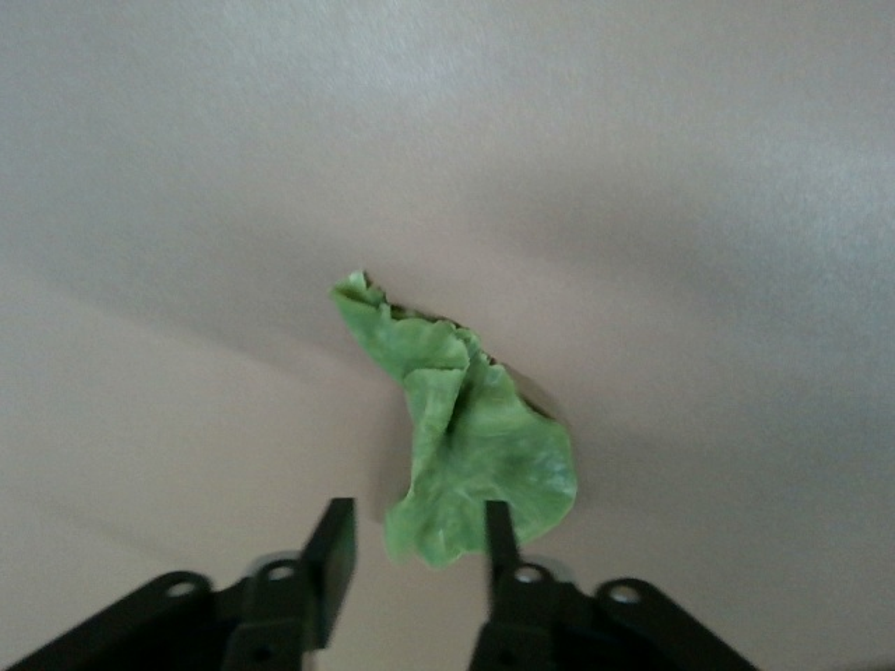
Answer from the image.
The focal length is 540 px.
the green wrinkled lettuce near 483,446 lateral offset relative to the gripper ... 24 mm to the right
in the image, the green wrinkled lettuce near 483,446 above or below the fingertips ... above
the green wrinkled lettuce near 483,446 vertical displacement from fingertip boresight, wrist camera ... 10 mm up
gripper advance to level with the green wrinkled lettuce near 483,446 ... 74 mm
